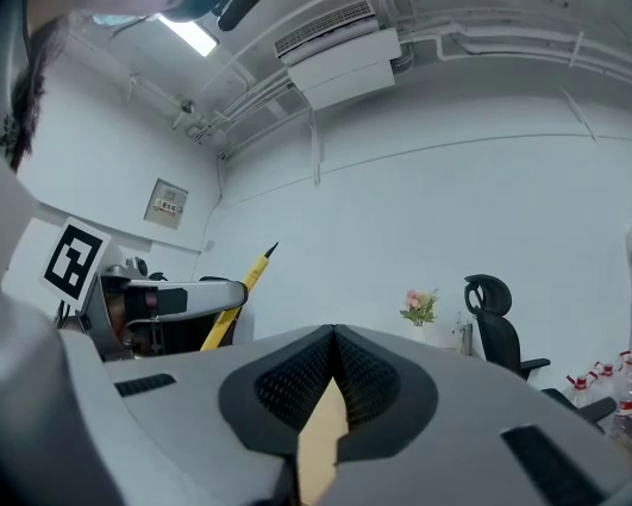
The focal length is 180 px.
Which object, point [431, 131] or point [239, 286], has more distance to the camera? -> point [431, 131]
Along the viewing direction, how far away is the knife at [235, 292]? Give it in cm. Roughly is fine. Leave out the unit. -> 16
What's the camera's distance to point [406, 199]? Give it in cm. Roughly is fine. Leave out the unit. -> 111
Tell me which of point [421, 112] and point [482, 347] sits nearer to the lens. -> point [482, 347]
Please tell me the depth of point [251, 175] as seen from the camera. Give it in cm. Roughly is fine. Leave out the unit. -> 217
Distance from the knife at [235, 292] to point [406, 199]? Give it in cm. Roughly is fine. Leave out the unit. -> 124
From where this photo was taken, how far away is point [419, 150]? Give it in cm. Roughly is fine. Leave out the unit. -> 110
